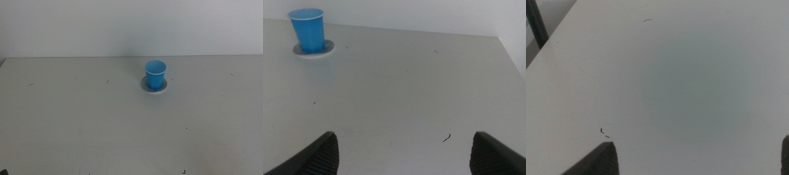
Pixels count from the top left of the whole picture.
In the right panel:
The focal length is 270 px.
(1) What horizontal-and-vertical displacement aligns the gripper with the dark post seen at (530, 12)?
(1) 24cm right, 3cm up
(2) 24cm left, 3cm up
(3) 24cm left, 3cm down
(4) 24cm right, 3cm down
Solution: 2
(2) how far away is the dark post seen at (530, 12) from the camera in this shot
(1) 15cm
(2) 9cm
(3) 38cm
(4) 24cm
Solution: 3
